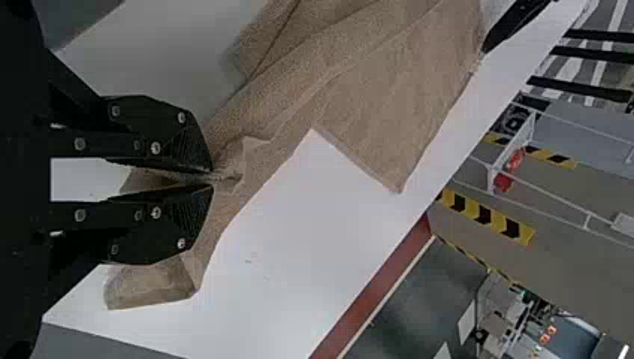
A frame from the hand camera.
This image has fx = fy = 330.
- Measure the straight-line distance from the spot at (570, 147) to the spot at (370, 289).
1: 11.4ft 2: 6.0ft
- 2
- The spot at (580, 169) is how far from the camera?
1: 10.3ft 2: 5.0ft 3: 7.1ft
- 3
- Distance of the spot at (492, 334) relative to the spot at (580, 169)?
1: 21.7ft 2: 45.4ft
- 1
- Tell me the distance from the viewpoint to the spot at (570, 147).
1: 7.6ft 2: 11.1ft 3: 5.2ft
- 1
